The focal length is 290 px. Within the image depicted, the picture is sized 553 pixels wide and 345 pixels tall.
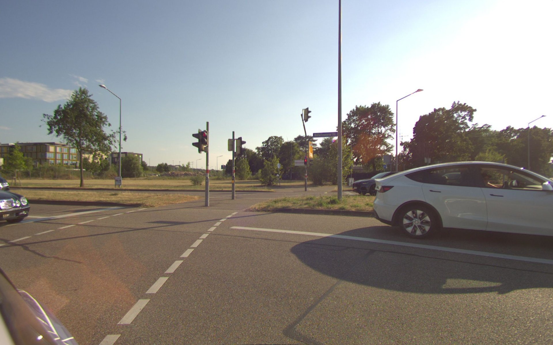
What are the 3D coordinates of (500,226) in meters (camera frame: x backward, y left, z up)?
(-5.43, -4.31, -1.00)

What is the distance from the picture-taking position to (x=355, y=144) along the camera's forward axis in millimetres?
72876

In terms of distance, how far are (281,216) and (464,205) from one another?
5.06 metres

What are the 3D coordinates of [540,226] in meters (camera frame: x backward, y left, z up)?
(-5.13, -4.79, -0.96)

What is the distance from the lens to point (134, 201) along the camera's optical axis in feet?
43.1

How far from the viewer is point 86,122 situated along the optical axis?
31.2 m

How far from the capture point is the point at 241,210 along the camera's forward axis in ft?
36.3

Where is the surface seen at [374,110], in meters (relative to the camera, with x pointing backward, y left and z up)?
(-71.55, -25.46, 14.83)

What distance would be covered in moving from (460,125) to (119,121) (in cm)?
5708

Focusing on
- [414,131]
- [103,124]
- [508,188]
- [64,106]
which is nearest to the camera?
[508,188]

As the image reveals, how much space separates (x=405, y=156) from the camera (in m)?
63.0

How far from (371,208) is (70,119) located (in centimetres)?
3308

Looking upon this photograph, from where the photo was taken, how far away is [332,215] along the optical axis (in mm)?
9170

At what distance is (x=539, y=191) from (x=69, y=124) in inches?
1396

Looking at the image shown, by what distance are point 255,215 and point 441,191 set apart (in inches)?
219

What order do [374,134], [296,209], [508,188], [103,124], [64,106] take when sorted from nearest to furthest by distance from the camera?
[508,188] < [296,209] < [64,106] < [103,124] < [374,134]

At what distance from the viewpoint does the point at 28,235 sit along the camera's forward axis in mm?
6638

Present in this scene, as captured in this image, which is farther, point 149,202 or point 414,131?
point 414,131

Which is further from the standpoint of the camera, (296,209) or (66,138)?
(66,138)

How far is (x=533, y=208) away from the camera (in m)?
5.20

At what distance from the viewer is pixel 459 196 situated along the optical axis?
569 centimetres

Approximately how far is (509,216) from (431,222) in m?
1.28
